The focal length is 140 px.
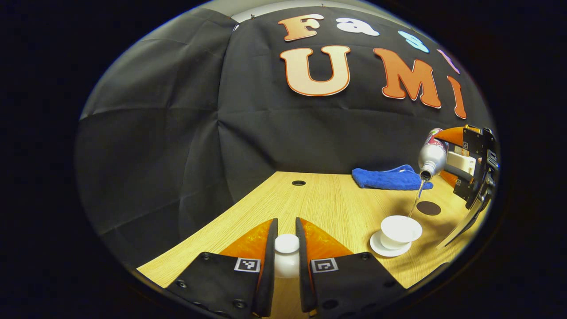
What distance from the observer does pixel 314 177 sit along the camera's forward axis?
0.626m

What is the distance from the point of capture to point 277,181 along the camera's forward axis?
600 millimetres

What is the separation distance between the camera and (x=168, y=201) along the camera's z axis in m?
0.359

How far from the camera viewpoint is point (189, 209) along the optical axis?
1.466 ft

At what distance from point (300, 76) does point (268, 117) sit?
0.269 meters

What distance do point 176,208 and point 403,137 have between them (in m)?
1.006

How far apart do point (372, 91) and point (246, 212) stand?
0.688m

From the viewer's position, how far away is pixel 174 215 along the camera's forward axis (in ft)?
1.227

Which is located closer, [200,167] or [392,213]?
[392,213]

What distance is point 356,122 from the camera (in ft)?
1.728

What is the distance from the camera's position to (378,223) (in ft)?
0.822

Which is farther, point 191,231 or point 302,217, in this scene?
point 191,231

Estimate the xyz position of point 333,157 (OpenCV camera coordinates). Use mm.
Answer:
(227, -27, 618)

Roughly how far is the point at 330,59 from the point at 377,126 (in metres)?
0.407

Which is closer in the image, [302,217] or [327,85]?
[302,217]

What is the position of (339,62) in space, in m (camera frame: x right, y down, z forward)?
(0.248, -0.501, 0.441)

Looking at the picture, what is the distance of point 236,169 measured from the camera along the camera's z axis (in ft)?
2.289

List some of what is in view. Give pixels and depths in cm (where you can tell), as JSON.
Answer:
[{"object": "small white round-knobbed teacup lid", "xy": [287, 250], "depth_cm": 8.6}, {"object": "dark brown round coaster", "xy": [429, 208]}, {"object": "folded blue towel", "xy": [390, 178], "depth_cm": 45.0}, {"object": "open white porcelain teacup", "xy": [400, 230]}]
